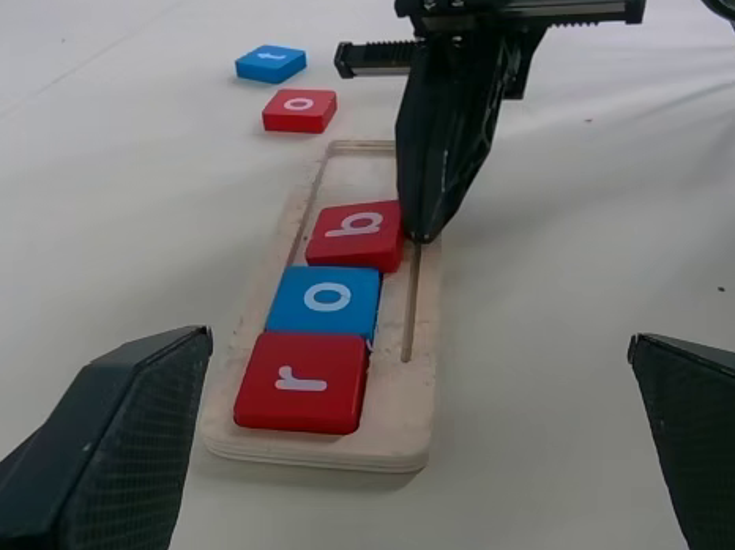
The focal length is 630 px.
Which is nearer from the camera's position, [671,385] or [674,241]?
[671,385]

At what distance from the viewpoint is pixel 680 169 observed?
0.932ft

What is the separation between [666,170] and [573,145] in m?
0.04

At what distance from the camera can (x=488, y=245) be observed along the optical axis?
23.5 cm

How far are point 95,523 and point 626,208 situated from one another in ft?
0.79

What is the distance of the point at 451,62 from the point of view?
22.5cm

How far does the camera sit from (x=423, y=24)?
0.23 meters

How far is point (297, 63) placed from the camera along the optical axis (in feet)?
1.25

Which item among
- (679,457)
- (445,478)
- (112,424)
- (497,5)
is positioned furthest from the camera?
(497,5)

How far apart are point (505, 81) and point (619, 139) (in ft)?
0.35

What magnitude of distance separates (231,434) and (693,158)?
0.820ft

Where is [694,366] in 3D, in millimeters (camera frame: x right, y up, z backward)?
(43, -12, -80)

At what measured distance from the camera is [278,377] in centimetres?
17.1

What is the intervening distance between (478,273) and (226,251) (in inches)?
3.69

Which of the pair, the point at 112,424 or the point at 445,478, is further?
the point at 445,478

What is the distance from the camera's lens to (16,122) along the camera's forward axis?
13.47 inches

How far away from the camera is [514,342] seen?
0.639 feet

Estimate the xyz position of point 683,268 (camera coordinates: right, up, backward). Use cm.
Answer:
(11.5, 0.2, -22.3)

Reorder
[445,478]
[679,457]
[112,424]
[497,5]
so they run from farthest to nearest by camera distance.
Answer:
[497,5] → [445,478] → [679,457] → [112,424]

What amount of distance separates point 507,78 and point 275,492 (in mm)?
165

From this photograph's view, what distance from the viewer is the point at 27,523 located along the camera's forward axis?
0.05 m

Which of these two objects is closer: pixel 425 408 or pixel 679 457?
pixel 679 457

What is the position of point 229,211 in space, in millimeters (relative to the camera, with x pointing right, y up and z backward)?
(-56, 25, -257)
